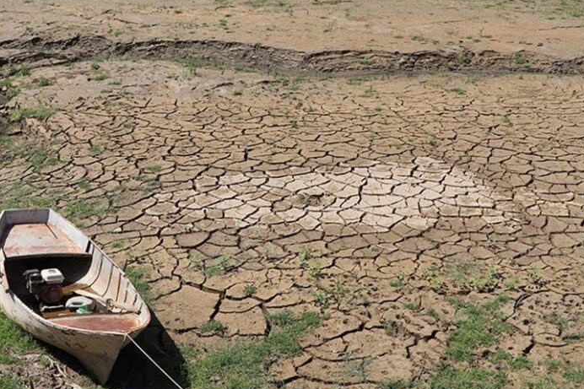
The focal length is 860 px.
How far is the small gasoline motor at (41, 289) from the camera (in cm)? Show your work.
Edge pixels: (23, 277), (64, 277)
Physical size: about 26.1 cm
Apparent size = 64 - 23 = 41 px
Depth = focal length * physical size / apparent size = 860 * 26.1 / 41 = 547.5 cm
